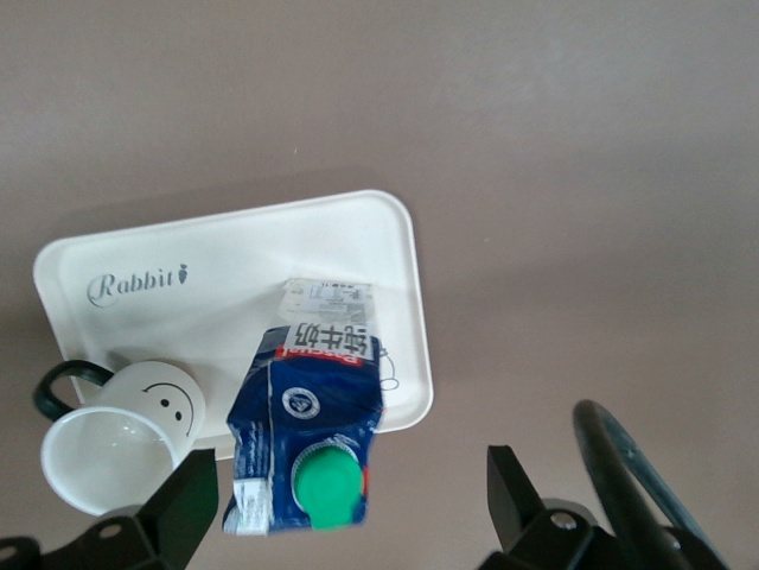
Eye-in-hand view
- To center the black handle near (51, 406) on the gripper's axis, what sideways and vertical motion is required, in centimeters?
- 22.8 centimeters to the left; 4.7 centimeters down.
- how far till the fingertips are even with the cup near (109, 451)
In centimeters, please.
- 20.4 centimeters.
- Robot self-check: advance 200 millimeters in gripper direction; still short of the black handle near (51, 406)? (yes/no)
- No.
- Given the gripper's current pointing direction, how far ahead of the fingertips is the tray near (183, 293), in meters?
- 0.228 meters.
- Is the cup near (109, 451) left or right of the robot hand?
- Left.
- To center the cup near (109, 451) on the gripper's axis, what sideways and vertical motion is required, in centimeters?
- 21.2 centimeters to the left; 10.0 centimeters down.
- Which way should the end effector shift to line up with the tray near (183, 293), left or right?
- Left.
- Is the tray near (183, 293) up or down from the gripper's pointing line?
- Up.
